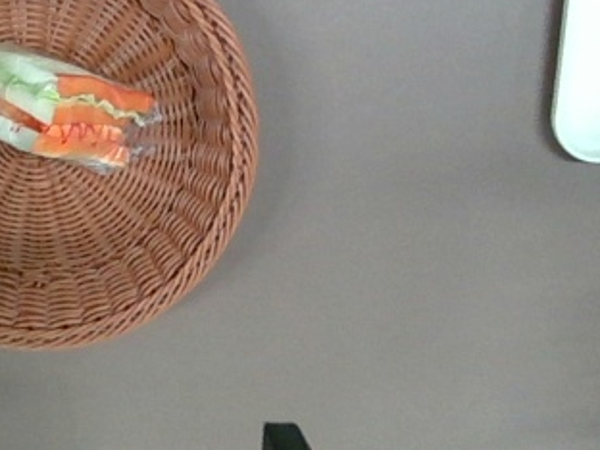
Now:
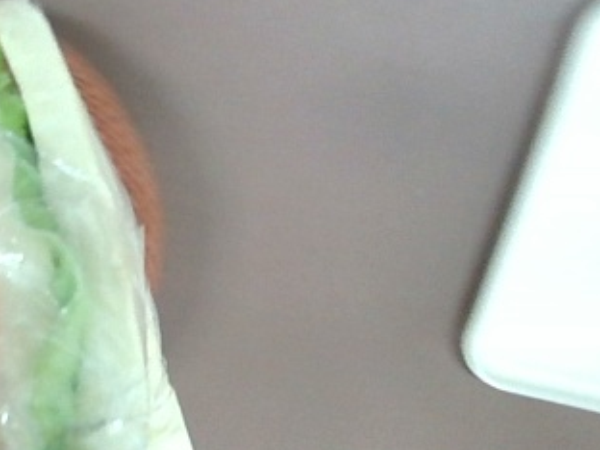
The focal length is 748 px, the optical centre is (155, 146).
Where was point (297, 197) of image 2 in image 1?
[366, 27]
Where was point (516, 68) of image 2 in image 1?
out of view
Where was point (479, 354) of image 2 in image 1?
[571, 136]
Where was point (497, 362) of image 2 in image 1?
[589, 133]
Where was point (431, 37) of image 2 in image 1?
out of view
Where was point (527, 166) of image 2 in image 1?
out of view
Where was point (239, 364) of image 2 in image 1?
[349, 204]
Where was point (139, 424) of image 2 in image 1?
moved
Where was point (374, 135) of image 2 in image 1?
out of view
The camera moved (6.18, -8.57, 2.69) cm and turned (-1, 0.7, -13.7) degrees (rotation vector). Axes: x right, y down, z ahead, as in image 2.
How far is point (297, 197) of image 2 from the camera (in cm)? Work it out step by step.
Same point in image 1: (366, 27)
Lens distortion: small
With the camera's turn undone = (366, 27) rotated by (1, -0.7, 13.7) degrees = (380, 66)
Disparity in y = 66 - 197 = -131 px
Pixels from centre = 66 - 146 = -80 px
Depth = (focal length * move down - pixels from centre * move ahead) / disparity = (748 * (-8.57) - (-80) * 2.69) / (-131) = (-6410.36 - (-215.2)) / (-131) = -6195.16 / (-131) = 47.3 cm
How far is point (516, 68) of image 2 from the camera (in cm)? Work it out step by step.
Same point in image 1: out of view, so can't triangulate
Depth ≈ 44.6 cm
